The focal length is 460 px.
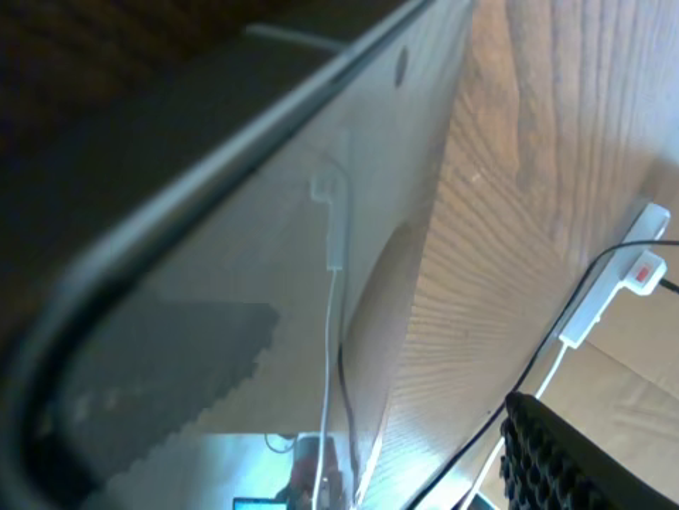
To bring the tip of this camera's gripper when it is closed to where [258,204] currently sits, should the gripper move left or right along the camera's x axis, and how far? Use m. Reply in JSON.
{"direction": "left", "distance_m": 0.021}

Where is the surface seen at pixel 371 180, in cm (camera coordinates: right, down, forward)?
(0.7, -1.5, 9.2)

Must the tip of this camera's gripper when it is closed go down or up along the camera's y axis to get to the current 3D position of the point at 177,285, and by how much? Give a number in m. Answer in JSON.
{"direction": "up", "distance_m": 0.029}

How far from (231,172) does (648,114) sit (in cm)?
28.3

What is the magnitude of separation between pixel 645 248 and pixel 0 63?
0.624 metres

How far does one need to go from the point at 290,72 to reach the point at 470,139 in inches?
2.32

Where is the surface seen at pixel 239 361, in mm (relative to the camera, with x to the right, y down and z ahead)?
(-19, 20, 89)

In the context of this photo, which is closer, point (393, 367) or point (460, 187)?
point (460, 187)

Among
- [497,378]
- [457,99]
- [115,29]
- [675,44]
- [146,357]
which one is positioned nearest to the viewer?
[115,29]

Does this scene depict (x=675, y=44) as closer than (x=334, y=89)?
No

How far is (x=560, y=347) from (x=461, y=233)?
1.939 feet

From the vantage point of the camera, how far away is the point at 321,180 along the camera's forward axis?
0.080m

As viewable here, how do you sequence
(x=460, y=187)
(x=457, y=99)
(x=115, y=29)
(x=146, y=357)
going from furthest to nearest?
(x=460, y=187), (x=457, y=99), (x=146, y=357), (x=115, y=29)

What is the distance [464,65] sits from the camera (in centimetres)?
9.1

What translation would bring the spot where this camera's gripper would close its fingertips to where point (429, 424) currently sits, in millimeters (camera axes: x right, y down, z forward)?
(44, 66, 171)

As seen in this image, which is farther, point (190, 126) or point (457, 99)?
point (457, 99)

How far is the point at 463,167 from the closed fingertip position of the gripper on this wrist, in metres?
0.064

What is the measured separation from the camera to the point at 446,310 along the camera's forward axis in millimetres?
169

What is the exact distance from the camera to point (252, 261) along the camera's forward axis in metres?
0.078

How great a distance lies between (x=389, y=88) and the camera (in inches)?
3.18

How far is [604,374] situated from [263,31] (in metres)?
1.048

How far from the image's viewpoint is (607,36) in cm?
14.0

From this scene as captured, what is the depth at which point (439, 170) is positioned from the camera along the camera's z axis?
108 millimetres

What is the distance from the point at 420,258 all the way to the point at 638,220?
0.536 meters

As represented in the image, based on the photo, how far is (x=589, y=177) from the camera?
0.226 m

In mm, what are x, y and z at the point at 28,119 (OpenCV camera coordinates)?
(-32, -14, 51)

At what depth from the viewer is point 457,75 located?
0.091 metres
